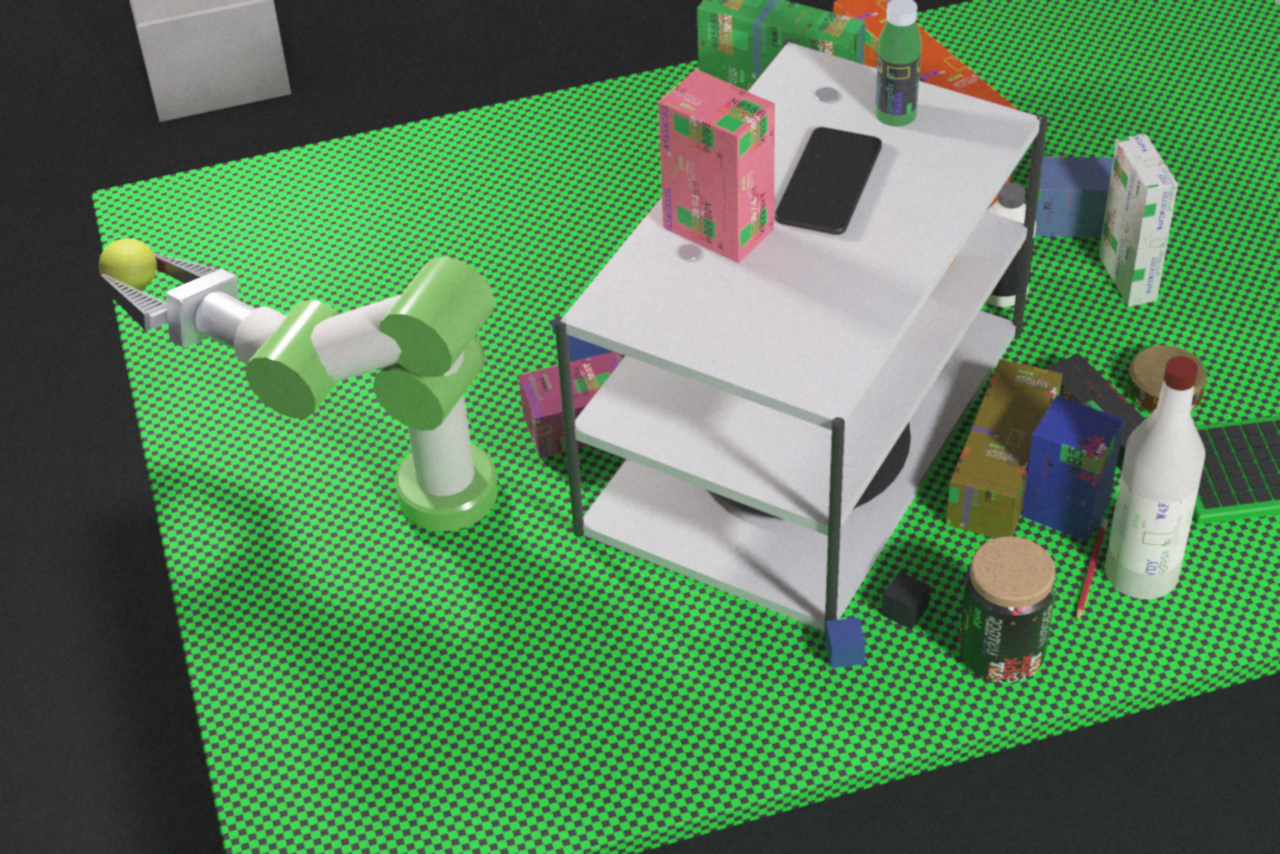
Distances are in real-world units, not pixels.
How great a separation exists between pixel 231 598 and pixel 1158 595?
0.97 m

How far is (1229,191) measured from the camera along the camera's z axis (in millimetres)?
2718

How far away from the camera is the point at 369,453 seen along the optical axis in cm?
246.9

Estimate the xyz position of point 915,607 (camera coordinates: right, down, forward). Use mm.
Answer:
(280, 184, 2247)

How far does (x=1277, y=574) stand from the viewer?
7.545 ft

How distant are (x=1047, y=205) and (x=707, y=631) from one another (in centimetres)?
72.8

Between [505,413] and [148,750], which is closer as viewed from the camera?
[505,413]

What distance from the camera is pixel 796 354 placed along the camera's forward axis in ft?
6.90

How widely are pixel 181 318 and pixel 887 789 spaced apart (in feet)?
3.81

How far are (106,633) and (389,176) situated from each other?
819 millimetres

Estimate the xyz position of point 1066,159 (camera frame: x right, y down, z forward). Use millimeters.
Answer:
(513, -322, 2656)

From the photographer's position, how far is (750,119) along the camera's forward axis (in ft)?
6.87

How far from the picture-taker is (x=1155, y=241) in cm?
251.6

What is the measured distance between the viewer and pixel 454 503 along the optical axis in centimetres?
236.5

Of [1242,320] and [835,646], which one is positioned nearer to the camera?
[835,646]

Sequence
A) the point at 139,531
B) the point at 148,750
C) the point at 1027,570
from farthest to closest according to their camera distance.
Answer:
1. the point at 139,531
2. the point at 148,750
3. the point at 1027,570

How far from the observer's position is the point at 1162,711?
296.5 centimetres

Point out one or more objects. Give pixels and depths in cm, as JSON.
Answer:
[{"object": "pencil", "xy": [1091, 568], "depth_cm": 230.6}, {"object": "bottle", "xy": [1157, 491], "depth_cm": 216.6}]
